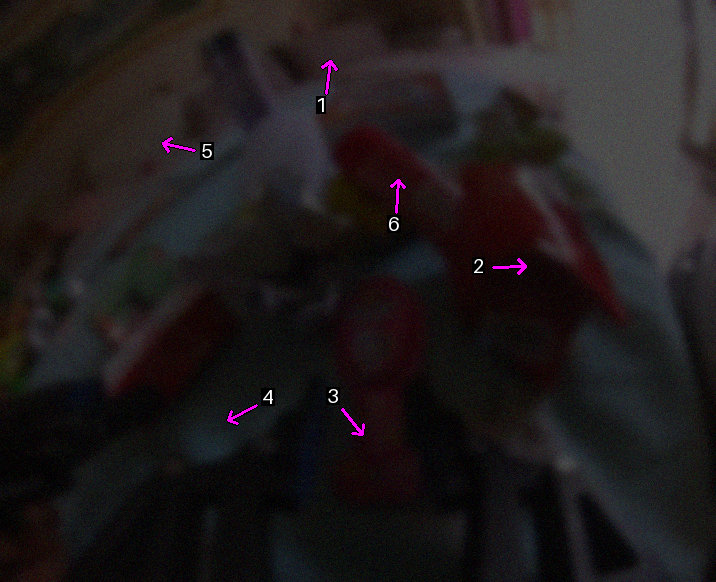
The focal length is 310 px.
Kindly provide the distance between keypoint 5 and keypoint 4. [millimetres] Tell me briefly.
Looks like 1933 millimeters.

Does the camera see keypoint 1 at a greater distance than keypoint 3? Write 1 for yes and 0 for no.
1

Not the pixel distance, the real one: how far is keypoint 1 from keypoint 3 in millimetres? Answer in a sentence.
I get 2033 millimeters.

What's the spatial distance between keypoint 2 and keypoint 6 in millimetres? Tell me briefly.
Roughly 74 millimeters in a straight line.

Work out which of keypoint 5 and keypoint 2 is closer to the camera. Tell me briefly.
Looks like keypoint 2.

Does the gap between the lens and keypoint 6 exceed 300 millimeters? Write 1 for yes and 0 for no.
0

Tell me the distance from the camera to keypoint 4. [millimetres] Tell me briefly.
Somewhere near 128 millimeters.

